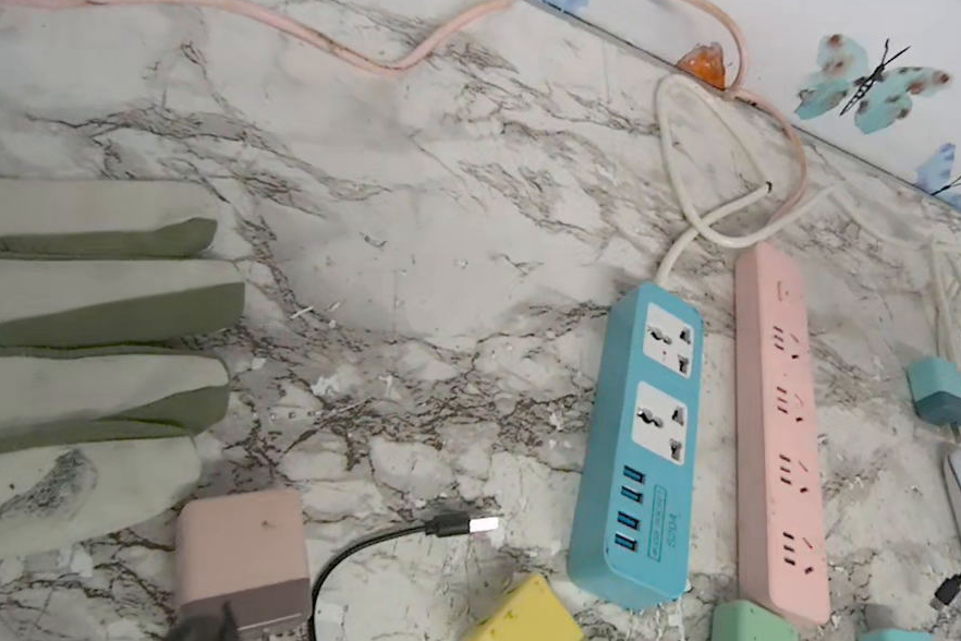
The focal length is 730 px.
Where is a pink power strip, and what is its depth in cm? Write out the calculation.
Position in the image: (773, 358)
Edges: (759, 243), (787, 620)
Span in pixels = sqrt((787 - 759)**2 + (620 - 243)**2) = 378 px
True span ~ 22.4 cm
Depth = focal length * true span / span in pixels = 730 * 22.4 / 378 = 43.3 cm
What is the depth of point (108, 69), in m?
0.345
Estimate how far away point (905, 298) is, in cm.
64.5
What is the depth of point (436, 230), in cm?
40.2
